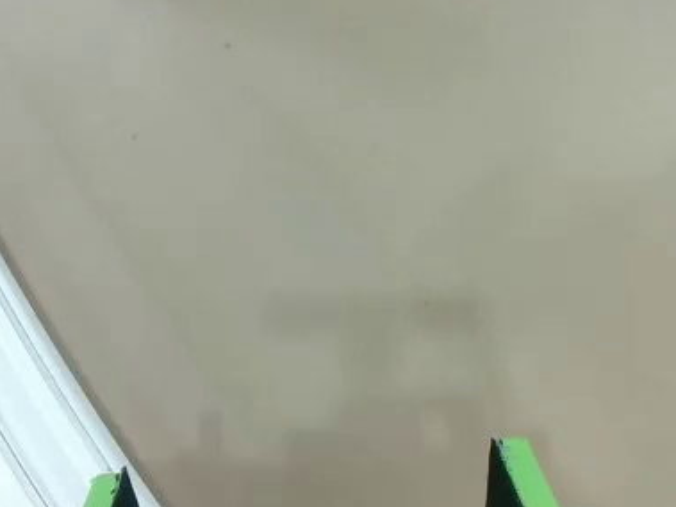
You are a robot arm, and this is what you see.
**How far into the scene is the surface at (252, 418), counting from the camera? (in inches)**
About 9.5 inches

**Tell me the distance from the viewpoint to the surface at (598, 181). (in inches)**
About 9.8 inches

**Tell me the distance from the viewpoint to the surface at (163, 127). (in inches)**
About 10.5 inches

